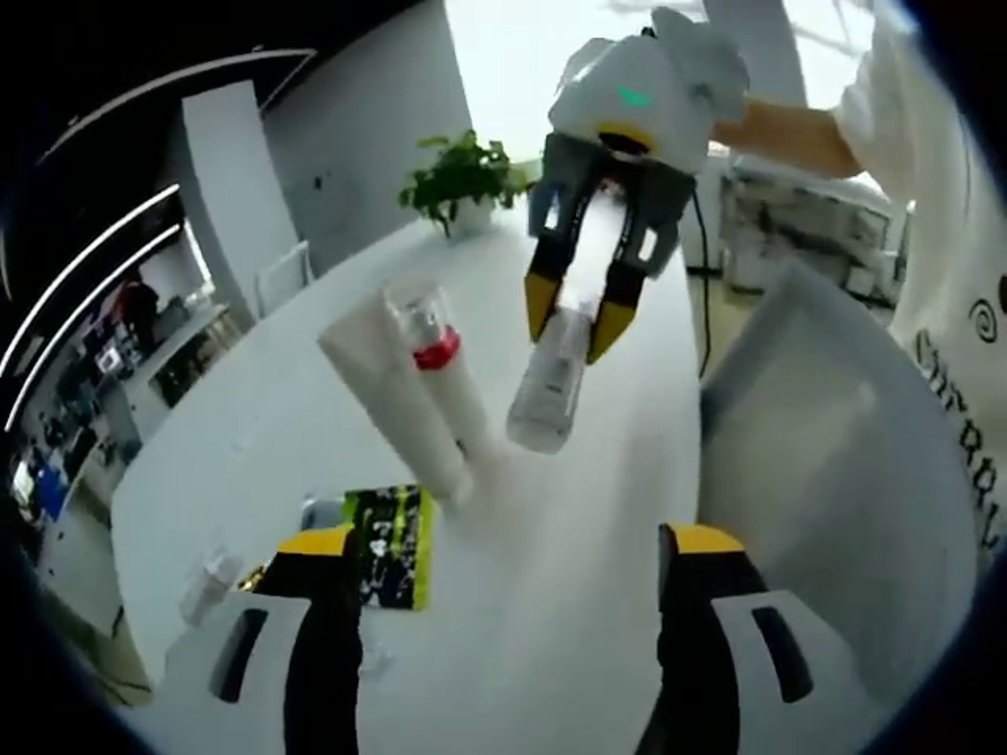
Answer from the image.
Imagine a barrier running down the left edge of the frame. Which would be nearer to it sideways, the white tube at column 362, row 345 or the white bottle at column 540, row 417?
the white tube

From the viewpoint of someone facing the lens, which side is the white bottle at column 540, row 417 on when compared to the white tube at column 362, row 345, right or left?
left

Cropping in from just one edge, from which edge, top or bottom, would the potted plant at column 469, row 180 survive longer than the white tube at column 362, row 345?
bottom

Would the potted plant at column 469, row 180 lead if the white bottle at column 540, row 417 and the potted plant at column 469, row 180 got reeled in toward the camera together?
no

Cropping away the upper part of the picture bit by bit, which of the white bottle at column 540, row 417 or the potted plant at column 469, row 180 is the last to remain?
the white bottle

